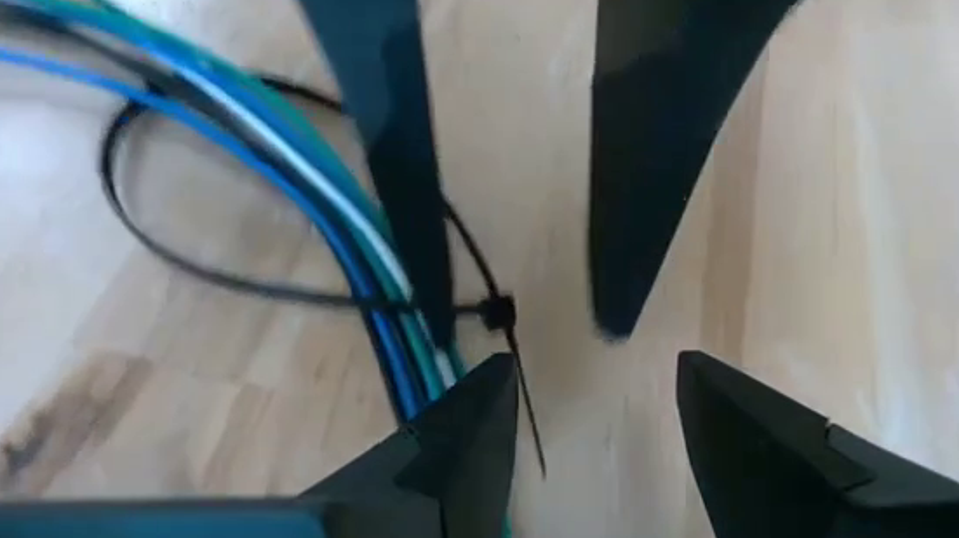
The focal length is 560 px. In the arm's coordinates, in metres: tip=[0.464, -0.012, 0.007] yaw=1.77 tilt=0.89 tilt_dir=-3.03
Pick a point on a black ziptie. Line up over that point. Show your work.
Black ziptie: at (498, 312)
Where the gripper would land: (584, 409)
Gap right in the picture: about -0.019 m
Gap up in the picture: about 0.021 m
Picture right, in the arm's axes = (cos(yaw), sin(yaw)) = (cos(1.77), sin(1.77)) = (-0.198, 0.980)
Picture up, in the arm's axes = (-sin(yaw), cos(yaw)) = (-0.980, -0.198)
Move = gap right * picture right + gap up * picture up = -0.019 * (-0.198, 0.980) + 0.021 * (-0.980, -0.198) = (-0.017, -0.023) m
New position = tip + move = (0.464, -0.012) + (-0.017, -0.023) = (0.447, -0.035) m
Distance to move = sqrt((-0.017)^2 + (-0.023)^2) = 0.029 m
Lined up before moving (within 0.02 m)? 0.029 >= 0.02, so no
